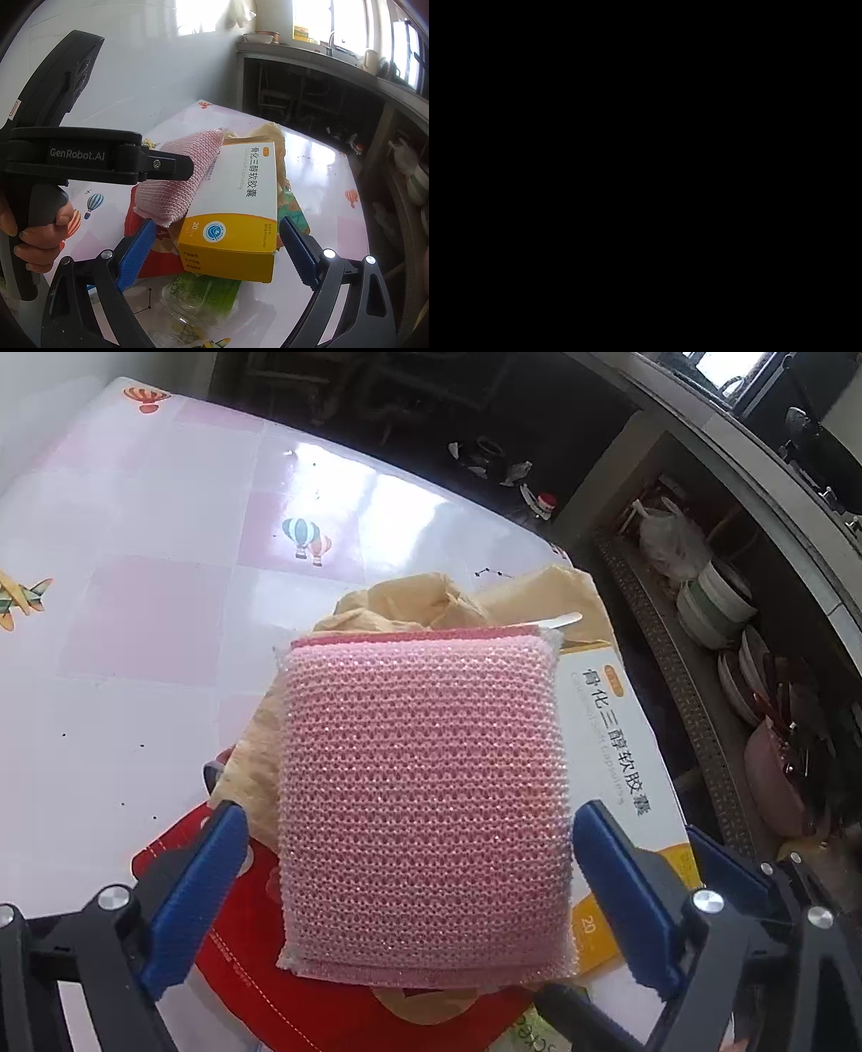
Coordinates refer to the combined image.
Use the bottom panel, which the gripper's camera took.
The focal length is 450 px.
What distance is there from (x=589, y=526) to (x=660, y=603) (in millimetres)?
259

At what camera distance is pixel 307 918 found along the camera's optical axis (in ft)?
0.360

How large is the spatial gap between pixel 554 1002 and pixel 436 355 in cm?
136.5

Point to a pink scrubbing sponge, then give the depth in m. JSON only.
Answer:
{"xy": [420, 821], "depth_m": 0.112}

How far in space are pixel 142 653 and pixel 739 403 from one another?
49.18 inches

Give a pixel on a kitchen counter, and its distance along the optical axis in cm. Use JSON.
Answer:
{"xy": [722, 426], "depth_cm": 56.0}

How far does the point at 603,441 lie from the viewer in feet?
3.114

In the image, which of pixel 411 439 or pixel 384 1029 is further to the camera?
pixel 411 439

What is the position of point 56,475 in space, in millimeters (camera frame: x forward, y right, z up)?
(224, -291, 177)

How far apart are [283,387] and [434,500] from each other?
111.4 cm

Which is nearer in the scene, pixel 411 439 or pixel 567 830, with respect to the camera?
pixel 567 830

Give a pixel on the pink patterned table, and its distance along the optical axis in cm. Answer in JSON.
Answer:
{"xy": [63, 668], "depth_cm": 17.5}

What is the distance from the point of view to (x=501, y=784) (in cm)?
11.3

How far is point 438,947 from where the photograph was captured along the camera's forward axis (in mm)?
107

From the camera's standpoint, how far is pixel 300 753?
0.385 ft

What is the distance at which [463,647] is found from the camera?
125mm

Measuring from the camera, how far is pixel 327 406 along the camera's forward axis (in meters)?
1.142

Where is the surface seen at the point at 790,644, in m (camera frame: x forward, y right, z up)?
(0.870, 0.924, 0.140)

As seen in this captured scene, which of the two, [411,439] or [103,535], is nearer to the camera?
[103,535]

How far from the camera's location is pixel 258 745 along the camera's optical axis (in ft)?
0.480
